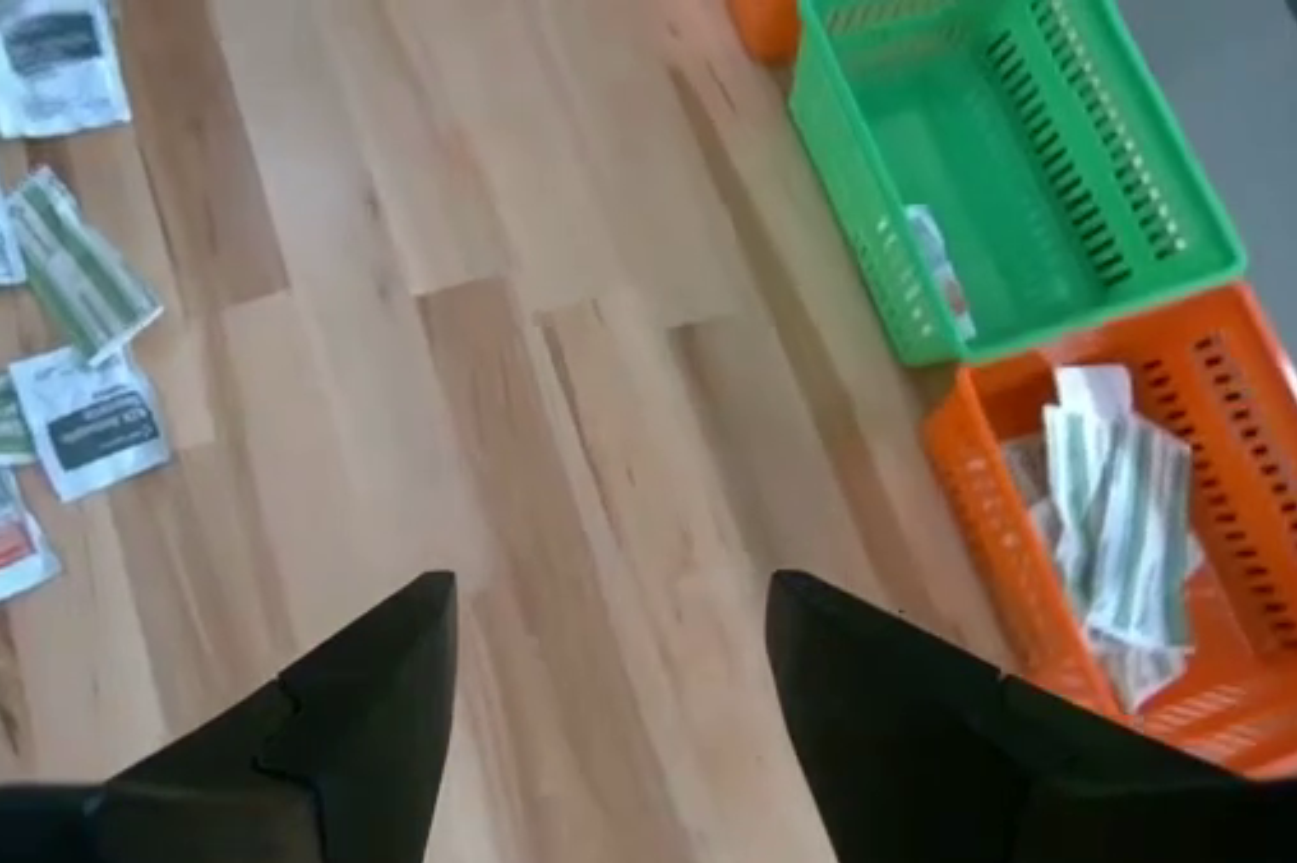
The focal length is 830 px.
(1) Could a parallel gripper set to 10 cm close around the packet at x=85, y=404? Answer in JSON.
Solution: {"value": true}
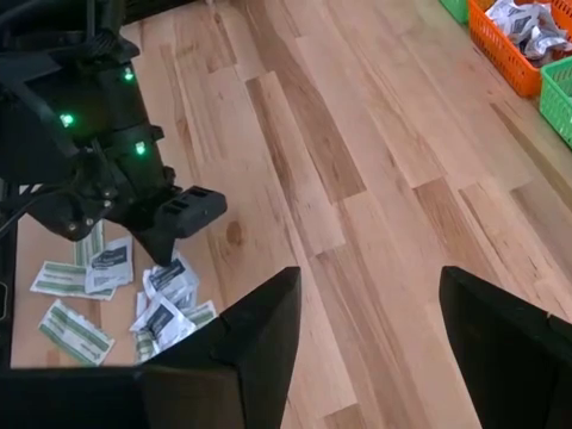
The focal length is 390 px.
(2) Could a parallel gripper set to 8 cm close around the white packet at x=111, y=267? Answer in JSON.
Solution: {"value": true}
